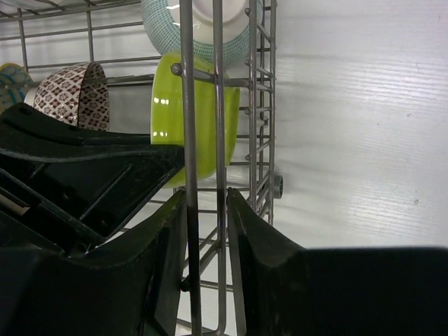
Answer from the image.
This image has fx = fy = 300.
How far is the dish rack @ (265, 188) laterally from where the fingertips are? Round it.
6 cm right
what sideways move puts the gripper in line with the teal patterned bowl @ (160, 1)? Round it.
4 cm left
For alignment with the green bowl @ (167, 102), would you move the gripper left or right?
left
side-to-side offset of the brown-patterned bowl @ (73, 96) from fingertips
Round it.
12 cm left
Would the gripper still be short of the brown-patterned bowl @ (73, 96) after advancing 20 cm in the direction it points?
no
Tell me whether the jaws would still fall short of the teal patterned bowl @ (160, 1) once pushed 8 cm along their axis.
yes
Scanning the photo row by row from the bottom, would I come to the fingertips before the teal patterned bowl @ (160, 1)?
yes
